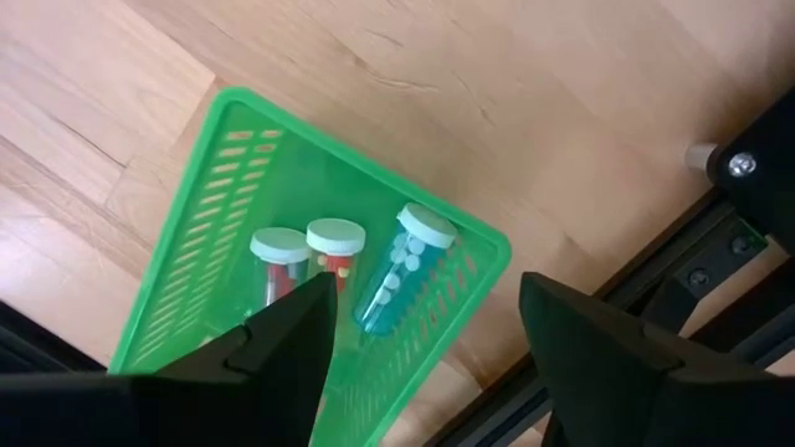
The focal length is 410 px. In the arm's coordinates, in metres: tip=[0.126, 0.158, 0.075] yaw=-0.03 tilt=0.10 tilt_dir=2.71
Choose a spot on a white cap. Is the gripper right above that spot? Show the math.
White cap: pixel (429, 227)
Spot straight below the gripper: (435, 211)
Offset right in the image: about -0.003 m
Offset up in the image: about -0.005 m
Image right, in the arm's axes = (cos(yaw), sin(yaw)) = (cos(-0.03), sin(-0.03)) = (1.000, -0.030)
Image up, in the arm's axes = (-sin(yaw), cos(yaw)) = (0.030, 1.000)
Move = offset right * image right + offset up * image up = -0.003 * (1.000, -0.030) + (-0.005) * (0.030, 1.000) = (-0.003, -0.005) m
Goal = tip + move = (0.126, 0.158) + (-0.003, -0.005) = (0.123, 0.153) m
Distance to move = sqrt((-0.003)^2 + (-0.005)^2) = 0.006 m
Lined up (within 0.02 m)? 0.006 < 0.02, so yes
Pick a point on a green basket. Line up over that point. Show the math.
Green basket: pixel (275, 175)
Spot straight below the gripper: (435, 211)
Offset right in the image: about -0.077 m
Offset up in the image: about 0.012 m
Image right, in the arm's axes = (cos(yaw), sin(yaw)) = (cos(-0.03), sin(-0.03)) = (1.000, -0.030)
Image up, in the arm's axes = (-sin(yaw), cos(yaw)) = (0.030, 1.000)
Move = offset right * image right + offset up * image up = -0.077 * (1.000, -0.030) + 0.012 * (0.030, 1.000) = (-0.077, 0.014) m
Goal = tip + move = (0.126, 0.158) + (-0.077, 0.014) = (0.049, 0.172) m
Distance to move = sqrt((-0.077)^2 + 0.014^2) = 0.078 m
Already lined up (within 0.02 m)? 0.078 >= 0.02, so no
